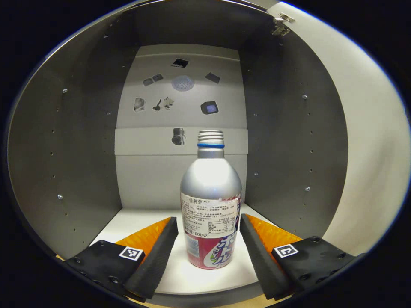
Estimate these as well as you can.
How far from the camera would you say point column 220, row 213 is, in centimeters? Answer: 11.6
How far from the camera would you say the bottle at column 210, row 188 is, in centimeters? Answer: 11.8
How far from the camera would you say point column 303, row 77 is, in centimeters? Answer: 14.7
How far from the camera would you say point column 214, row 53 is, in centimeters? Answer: 34.7
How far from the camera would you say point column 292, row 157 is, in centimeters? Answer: 20.1
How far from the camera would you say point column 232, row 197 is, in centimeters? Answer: 12.0
